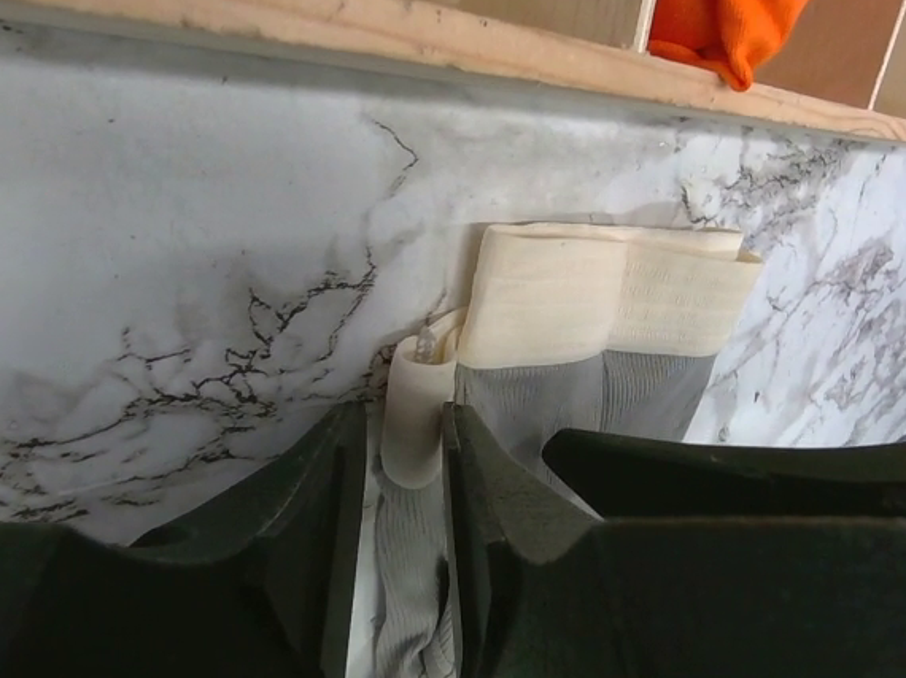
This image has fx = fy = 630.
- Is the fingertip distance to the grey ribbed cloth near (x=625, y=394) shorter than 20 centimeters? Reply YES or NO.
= YES
